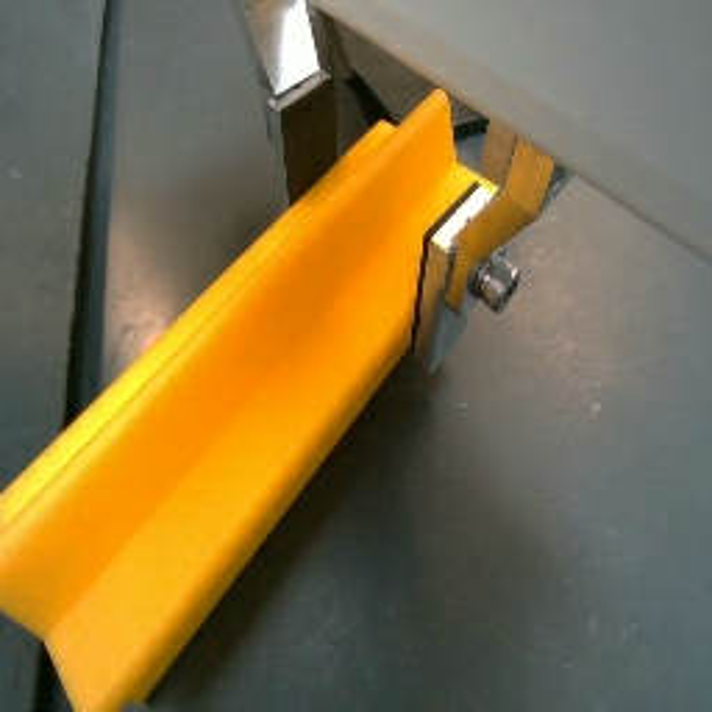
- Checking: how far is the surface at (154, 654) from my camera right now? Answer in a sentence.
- The camera sees the surface at (154, 654) at a depth of 96mm.
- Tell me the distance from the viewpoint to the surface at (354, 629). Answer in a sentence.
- The distance from the camera to the surface at (354, 629) is 120mm.
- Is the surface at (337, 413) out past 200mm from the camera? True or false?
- False.
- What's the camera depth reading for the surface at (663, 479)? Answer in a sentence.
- The surface at (663, 479) sits 133mm from the camera.
